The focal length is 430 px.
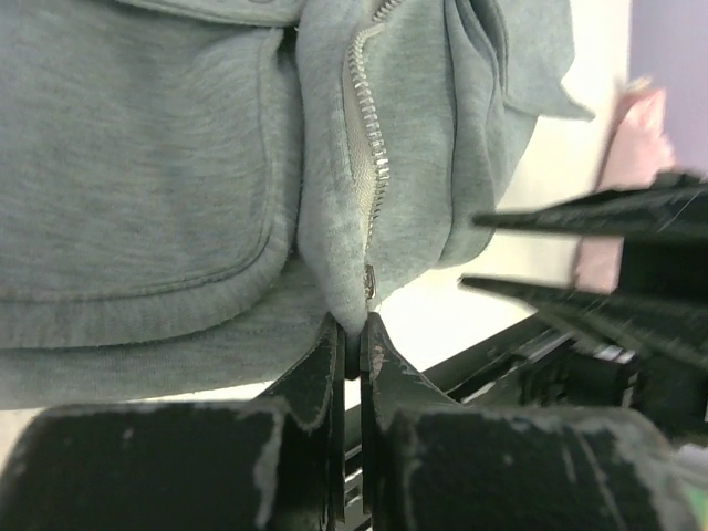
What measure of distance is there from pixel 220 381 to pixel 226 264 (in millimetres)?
42

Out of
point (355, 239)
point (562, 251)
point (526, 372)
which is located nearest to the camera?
point (355, 239)

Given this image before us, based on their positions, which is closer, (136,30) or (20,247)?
(20,247)

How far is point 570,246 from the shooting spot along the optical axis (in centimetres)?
50.4

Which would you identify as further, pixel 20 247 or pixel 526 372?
pixel 526 372

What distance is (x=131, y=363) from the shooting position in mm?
139

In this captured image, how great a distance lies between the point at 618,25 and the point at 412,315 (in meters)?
0.528

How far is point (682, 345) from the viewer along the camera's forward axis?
5.25 inches

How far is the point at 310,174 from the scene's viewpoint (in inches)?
5.01

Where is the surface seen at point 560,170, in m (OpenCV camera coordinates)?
(0.218, -0.102, 0.468)

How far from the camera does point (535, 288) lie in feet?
0.518

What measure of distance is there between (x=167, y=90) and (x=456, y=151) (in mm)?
148

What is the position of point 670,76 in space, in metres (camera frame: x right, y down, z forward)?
(0.448, -0.271, 0.616)

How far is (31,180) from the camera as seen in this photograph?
131 millimetres

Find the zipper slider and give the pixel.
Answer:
[370,283]

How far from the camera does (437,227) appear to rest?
231mm

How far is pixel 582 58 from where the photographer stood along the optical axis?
0.487 metres

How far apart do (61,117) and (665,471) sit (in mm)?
171
